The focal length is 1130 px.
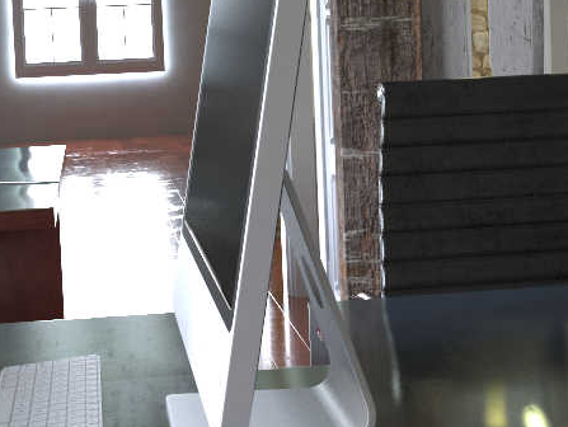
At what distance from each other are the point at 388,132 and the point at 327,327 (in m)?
0.94

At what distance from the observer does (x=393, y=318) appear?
61.7 inches

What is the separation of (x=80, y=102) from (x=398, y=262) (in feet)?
33.4

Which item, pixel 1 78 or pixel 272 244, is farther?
pixel 1 78

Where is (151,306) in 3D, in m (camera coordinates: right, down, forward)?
(-0.54, 0.38, 4.67)

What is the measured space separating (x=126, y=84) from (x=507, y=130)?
10.1 meters

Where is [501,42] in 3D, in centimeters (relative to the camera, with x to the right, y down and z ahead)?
(47, -37, 243)

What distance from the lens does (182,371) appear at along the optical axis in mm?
1353

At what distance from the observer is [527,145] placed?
6.93 feet

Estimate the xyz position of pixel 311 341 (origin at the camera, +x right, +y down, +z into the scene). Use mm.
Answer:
(39, 181, 1656)

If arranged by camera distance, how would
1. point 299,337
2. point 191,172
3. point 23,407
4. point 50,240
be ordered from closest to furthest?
1. point 23,407
2. point 191,172
3. point 50,240
4. point 299,337

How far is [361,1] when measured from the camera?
232 centimetres

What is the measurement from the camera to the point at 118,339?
1.49m

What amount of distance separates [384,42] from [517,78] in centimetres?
34

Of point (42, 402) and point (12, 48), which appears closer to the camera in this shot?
point (42, 402)

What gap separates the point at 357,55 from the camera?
7.67ft

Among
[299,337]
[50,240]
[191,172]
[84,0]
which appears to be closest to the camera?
[191,172]

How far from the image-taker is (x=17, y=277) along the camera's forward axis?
11.6 feet

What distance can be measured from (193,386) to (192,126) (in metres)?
10.9

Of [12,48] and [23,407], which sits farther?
[12,48]

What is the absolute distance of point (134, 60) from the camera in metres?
11.8

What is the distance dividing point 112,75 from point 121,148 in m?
1.34

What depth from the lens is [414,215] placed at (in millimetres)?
2061
